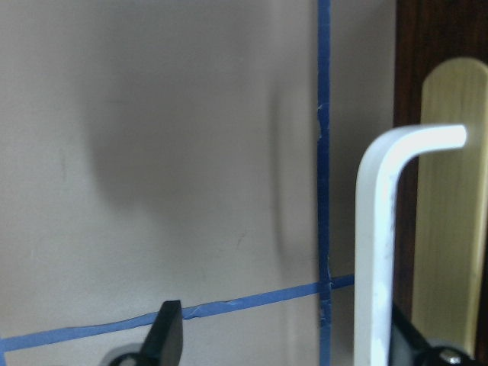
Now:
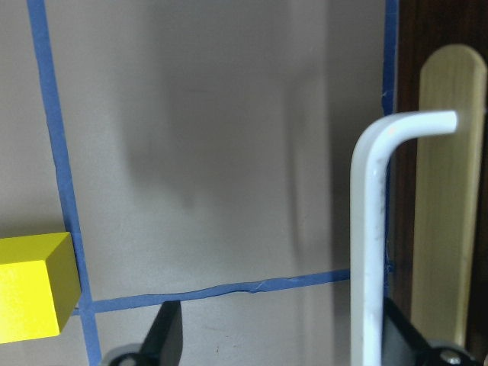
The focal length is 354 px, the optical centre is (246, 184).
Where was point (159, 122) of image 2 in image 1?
[76, 136]
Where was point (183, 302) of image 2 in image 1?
[110, 333]
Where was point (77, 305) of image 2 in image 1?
out of view
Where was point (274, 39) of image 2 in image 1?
[203, 49]
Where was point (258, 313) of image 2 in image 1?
[195, 340]
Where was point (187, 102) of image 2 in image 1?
[109, 114]
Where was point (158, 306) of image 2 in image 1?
[80, 338]
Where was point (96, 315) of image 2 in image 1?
[6, 354]
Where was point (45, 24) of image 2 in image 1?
out of view
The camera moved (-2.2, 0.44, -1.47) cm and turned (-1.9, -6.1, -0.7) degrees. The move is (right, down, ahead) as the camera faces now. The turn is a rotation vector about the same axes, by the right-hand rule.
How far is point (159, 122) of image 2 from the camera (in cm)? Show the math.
Match in image 1: (76, 136)
Lens distortion: small
Without the rotation = (76, 136) rotated by (1.9, 6.1, 0.7) degrees = (120, 125)
Disparity in x = 120 - 159 = -39 px
Pixels from centre = 120 - 246 = -126 px
Depth = (focal length · move right - pixels from centre · move ahead) / disparity = (354 · (-2.2) - (-126) · (-1.47)) / (-39) = (-778.8 - 185.22) / (-39) = -964.02 / (-39) = 24.7 cm
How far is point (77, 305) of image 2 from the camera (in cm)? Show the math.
Match in image 1: out of view, so can't triangulate
Depth by eye ≈ 26.5 cm
